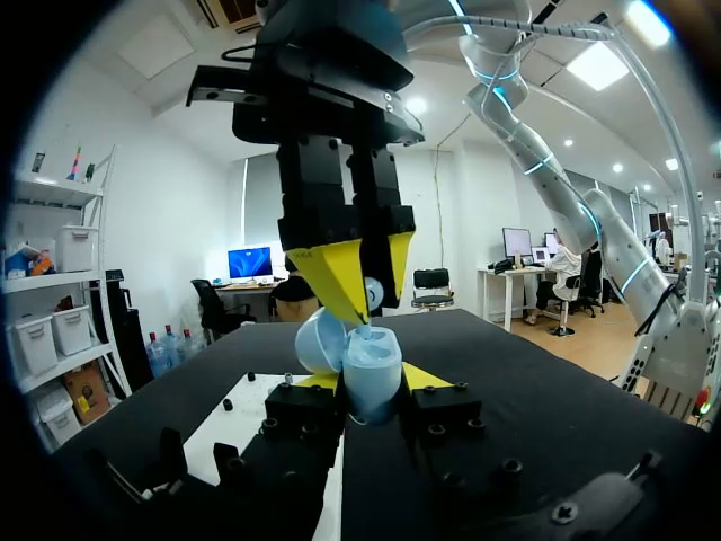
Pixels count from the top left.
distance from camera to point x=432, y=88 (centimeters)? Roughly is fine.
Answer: 163 cm
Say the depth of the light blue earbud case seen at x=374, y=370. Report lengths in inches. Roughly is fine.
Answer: 3 in
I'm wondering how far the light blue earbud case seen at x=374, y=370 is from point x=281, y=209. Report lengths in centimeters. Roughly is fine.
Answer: 312 cm
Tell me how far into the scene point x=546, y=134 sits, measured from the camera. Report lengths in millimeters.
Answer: 2009 mm
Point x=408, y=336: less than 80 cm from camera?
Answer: Yes
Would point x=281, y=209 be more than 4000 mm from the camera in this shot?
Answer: No
